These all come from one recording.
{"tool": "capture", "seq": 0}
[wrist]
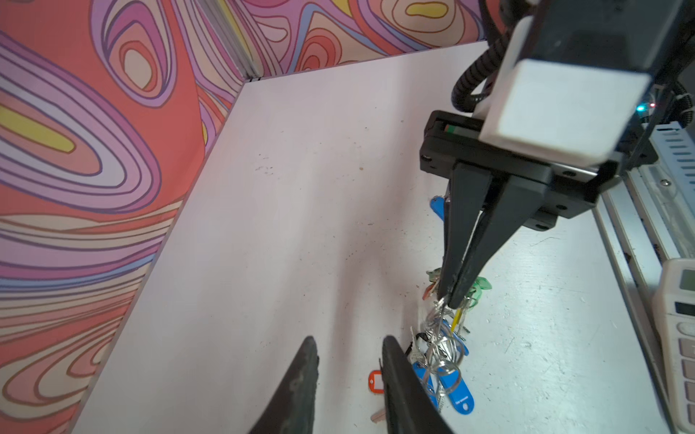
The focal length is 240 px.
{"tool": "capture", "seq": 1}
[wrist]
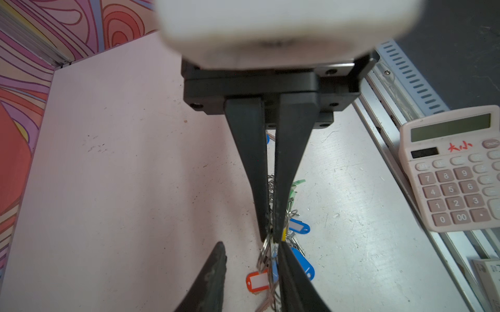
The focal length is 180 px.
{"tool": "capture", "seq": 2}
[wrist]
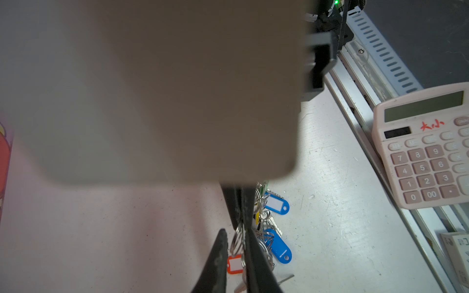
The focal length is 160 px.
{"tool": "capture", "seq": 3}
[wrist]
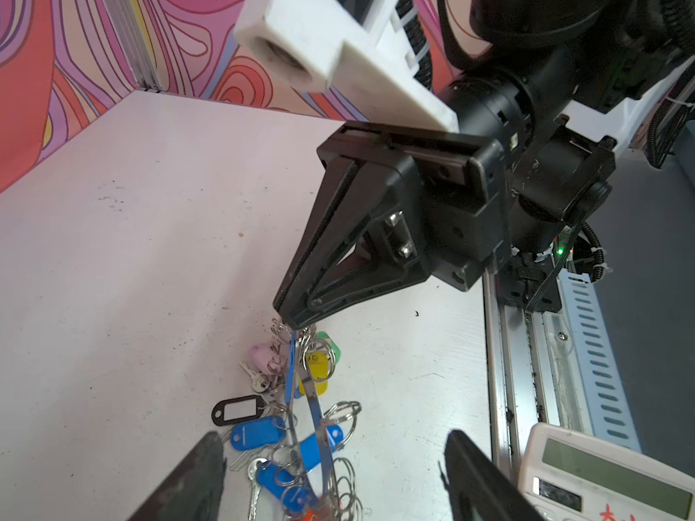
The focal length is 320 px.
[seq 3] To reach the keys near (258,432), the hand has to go left.
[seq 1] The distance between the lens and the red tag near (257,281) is 0.253m.
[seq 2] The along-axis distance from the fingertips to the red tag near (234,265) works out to 0.083m.
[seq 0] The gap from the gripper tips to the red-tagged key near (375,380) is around 0.241m.
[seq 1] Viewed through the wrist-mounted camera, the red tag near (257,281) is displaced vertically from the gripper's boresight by 0.180m down.
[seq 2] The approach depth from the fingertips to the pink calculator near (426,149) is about 0.133m.
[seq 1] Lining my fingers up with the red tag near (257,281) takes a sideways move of 0.010m to the right.
